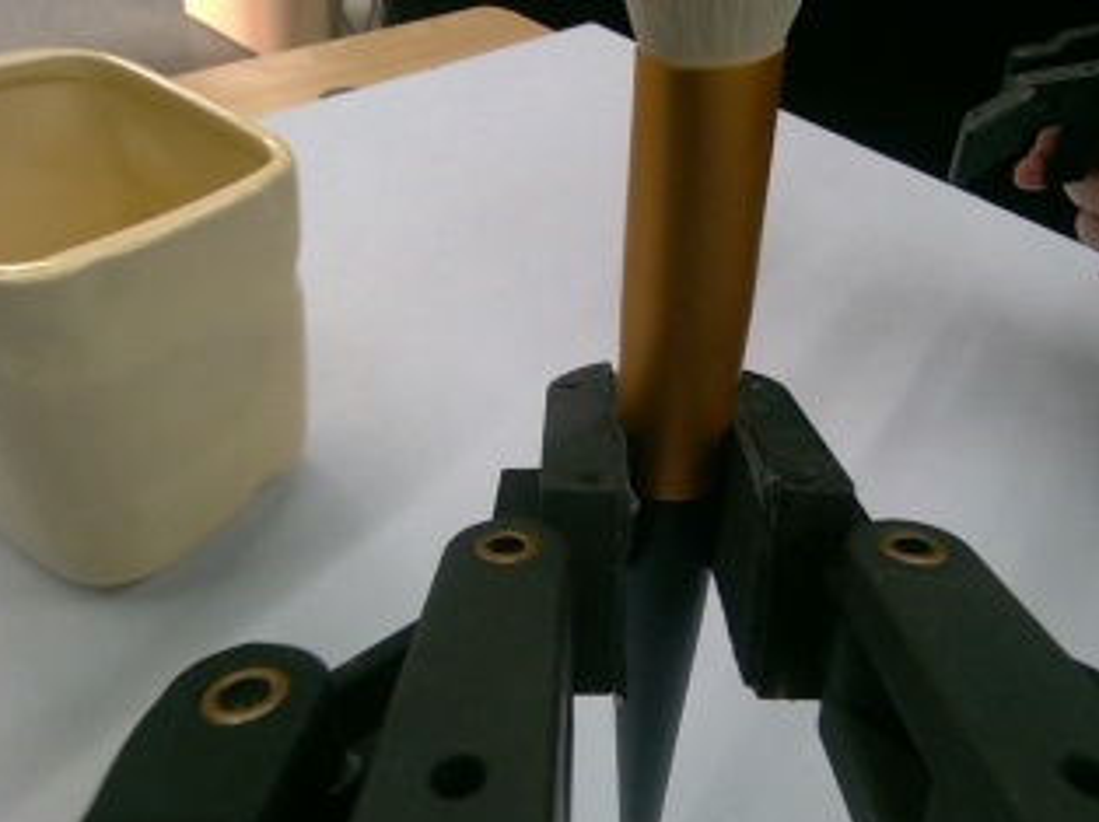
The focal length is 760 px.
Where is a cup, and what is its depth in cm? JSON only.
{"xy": [71, 288], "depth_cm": 14.2}
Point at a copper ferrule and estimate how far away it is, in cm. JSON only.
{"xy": [705, 106], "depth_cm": 7.3}
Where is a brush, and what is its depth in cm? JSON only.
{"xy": [712, 43], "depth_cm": 7.1}
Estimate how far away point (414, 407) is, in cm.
28.7
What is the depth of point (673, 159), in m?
0.077
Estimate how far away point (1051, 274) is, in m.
0.477
